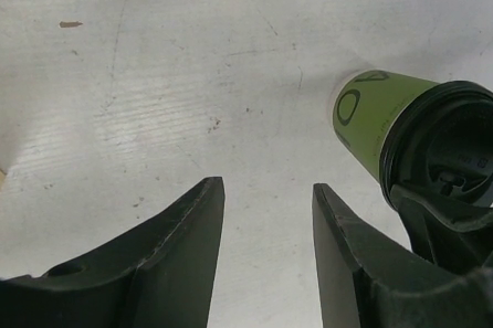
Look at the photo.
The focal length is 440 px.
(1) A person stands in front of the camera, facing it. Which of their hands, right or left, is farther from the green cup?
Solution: Right
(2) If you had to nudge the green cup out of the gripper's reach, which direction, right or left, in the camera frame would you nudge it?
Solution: Right
